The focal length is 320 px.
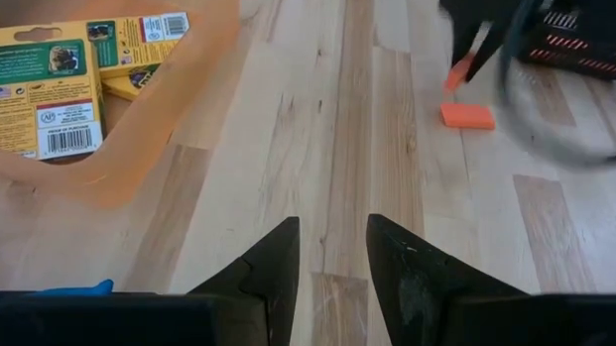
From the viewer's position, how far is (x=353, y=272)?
226 mm

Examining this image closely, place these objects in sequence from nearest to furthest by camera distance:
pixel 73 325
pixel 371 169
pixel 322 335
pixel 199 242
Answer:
pixel 73 325 → pixel 322 335 → pixel 199 242 → pixel 371 169

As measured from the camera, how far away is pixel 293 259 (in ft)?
0.27

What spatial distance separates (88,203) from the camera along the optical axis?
0.744 ft

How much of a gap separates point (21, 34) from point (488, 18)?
1.147 ft

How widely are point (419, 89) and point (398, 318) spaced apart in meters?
0.30

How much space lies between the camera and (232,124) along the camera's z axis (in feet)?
0.92

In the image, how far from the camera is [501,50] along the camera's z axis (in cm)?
38.5

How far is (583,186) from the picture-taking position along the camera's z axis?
293 mm

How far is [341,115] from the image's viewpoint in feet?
0.99

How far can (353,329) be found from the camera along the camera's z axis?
20.6 cm

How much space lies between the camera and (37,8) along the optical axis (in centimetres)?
32.5

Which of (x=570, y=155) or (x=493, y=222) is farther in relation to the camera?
(x=570, y=155)

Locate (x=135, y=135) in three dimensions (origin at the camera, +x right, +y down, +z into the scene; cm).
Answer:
(-11.3, -2.5, 20.8)

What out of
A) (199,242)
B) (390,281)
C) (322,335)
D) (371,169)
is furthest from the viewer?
(371,169)

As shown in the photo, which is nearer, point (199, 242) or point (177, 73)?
point (199, 242)

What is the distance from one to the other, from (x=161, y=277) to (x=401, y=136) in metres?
0.23

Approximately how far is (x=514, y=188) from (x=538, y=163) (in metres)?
0.05

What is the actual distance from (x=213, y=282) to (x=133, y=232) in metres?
0.19

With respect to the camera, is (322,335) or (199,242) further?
(199,242)

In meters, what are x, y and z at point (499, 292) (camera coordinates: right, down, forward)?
(0.035, 0.022, 0.058)

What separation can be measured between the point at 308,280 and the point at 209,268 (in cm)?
6.7

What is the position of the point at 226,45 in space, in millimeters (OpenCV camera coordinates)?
(-83, -130, 326)
